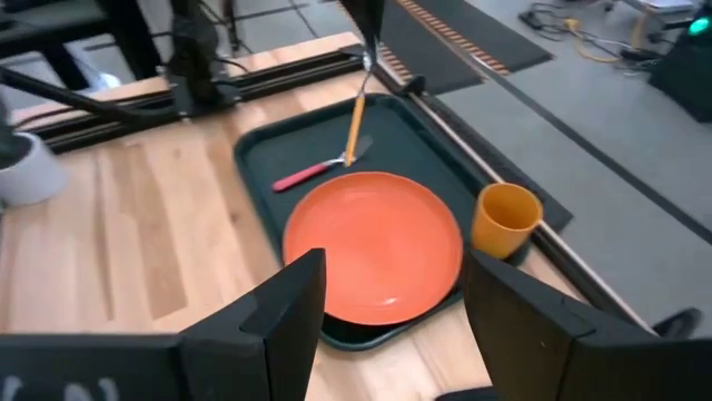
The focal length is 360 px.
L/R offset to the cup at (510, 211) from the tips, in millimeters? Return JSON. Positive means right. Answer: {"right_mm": 200}
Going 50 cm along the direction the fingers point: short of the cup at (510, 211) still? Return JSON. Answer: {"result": false}
